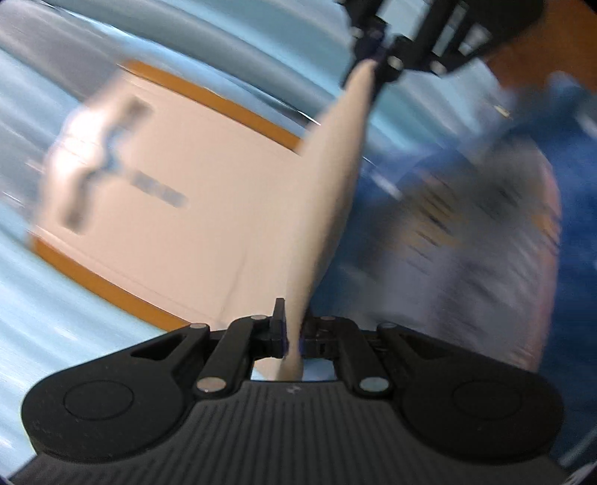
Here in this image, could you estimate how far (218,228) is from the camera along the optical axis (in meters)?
0.42

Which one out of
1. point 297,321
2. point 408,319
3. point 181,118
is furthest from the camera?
point 181,118

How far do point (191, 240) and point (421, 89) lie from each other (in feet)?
1.76

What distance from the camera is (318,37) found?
1.337 feet

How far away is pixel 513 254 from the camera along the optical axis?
0.15 meters

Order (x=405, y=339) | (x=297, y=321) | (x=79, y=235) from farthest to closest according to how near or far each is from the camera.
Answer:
(x=79, y=235), (x=297, y=321), (x=405, y=339)

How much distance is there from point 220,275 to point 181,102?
11.92 inches

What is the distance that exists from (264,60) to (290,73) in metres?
0.06

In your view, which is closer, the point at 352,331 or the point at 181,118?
the point at 352,331

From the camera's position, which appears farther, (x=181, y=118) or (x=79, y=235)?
(x=181, y=118)

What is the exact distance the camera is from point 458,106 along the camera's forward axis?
20.83 inches

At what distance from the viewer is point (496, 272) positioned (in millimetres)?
162

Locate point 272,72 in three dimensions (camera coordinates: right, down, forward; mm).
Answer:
(-46, -312, 444)

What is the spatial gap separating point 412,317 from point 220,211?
324 millimetres

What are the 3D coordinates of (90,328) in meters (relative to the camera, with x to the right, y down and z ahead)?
(-0.303, 0.129, 0.304)

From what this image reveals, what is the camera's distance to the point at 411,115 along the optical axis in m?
0.51

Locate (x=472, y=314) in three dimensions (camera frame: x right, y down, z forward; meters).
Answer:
(0.125, 0.054, 0.164)

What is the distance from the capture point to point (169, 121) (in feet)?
1.31

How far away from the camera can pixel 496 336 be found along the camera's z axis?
144 mm

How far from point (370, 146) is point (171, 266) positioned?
45.5 centimetres

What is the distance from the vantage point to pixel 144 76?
376 mm

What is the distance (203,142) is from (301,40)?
266 millimetres

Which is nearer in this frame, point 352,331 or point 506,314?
point 352,331
